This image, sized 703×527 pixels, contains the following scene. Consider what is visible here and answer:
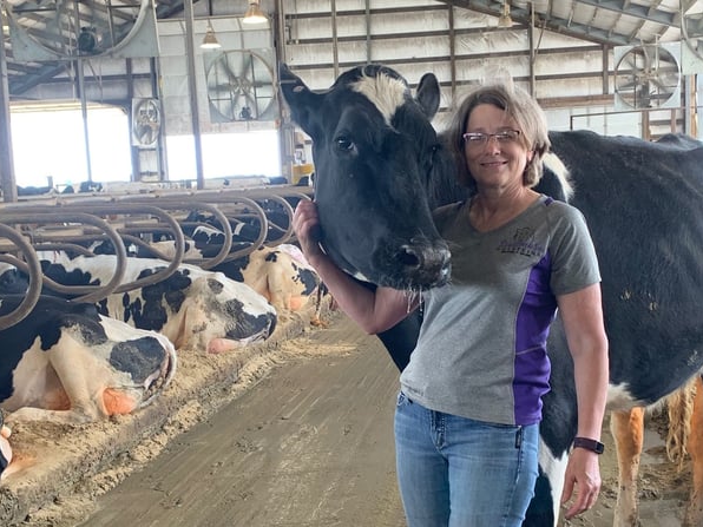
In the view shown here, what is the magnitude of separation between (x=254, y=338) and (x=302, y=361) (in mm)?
636

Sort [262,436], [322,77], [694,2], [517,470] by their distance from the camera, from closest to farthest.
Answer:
[517,470]
[262,436]
[694,2]
[322,77]

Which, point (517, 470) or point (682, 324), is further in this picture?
point (682, 324)

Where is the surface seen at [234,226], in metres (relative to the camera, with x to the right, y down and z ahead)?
(-1.22, -0.38, 7.92)

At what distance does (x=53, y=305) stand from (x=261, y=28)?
50.8 feet

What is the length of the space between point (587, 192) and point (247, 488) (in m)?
2.05

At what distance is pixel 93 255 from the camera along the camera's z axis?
18.3ft

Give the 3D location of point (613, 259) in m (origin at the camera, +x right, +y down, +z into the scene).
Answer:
(0.76, -0.01, 2.21)

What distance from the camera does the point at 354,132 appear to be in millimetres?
1847

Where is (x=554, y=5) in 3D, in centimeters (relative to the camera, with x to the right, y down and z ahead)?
(480, -609, 1791)

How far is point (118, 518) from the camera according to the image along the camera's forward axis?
3136 mm

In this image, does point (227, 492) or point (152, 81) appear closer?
point (227, 492)

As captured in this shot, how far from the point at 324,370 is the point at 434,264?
4.10m

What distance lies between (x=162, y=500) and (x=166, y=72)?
1753cm

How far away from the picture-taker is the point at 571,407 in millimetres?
1897

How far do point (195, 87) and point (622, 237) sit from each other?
20.3 ft

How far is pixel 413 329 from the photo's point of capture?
2.10 metres

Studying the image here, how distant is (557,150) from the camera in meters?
2.28

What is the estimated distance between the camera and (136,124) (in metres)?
19.0

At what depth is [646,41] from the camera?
18.0 m

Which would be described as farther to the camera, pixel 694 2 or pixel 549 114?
pixel 549 114

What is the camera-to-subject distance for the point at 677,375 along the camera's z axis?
2.45 m

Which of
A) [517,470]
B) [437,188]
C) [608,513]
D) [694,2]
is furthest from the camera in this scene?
[694,2]
